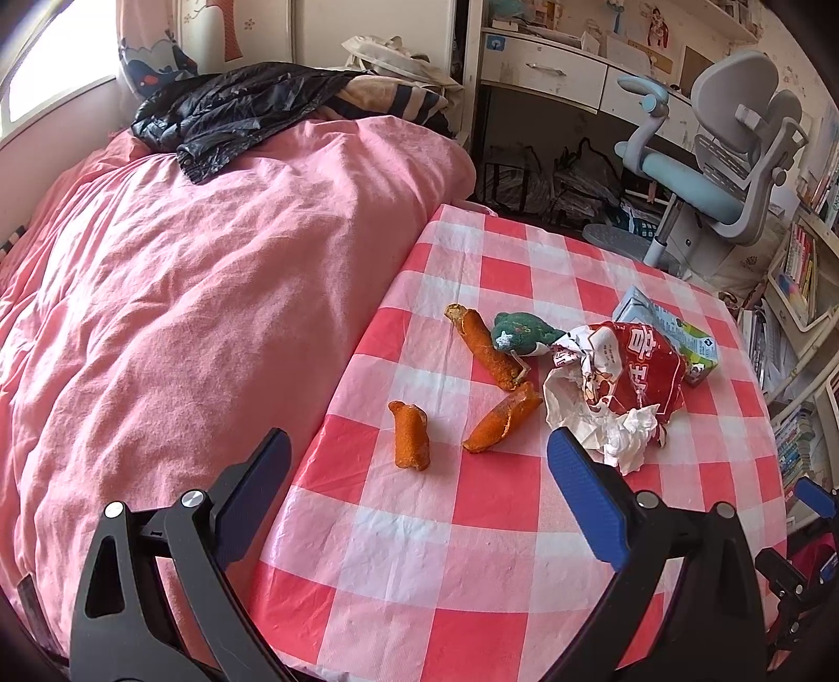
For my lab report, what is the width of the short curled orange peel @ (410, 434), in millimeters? Around 21 millimeters
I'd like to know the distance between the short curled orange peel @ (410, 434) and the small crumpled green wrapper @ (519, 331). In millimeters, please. Around 109 millimeters
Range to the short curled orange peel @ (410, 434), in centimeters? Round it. Around 19 centimeters
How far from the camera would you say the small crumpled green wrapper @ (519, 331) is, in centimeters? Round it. Around 23 centimeters
